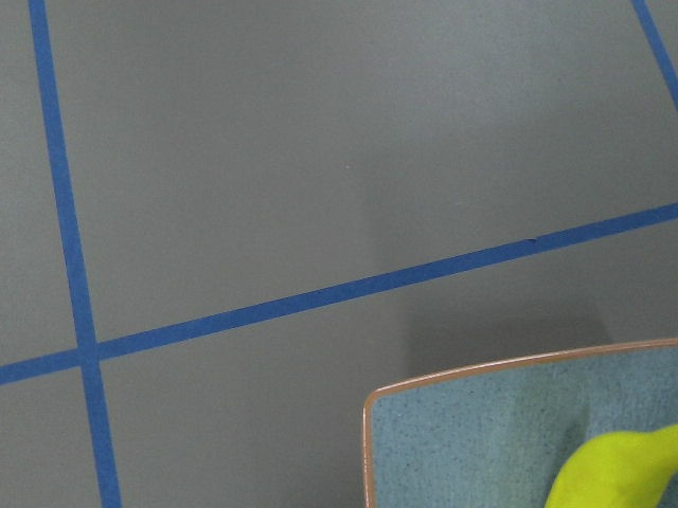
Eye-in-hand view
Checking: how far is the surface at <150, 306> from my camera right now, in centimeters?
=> About 28.2 centimeters from the camera.
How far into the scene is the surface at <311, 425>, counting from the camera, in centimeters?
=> Its depth is about 27.5 centimeters.
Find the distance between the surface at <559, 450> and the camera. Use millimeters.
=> It's roughly 244 millimeters from the lens.
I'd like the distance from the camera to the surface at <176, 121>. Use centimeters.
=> Close to 30.5 centimeters.
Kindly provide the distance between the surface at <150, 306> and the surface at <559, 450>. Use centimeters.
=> roughly 23.1 centimeters
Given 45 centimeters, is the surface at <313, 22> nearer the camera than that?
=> Yes
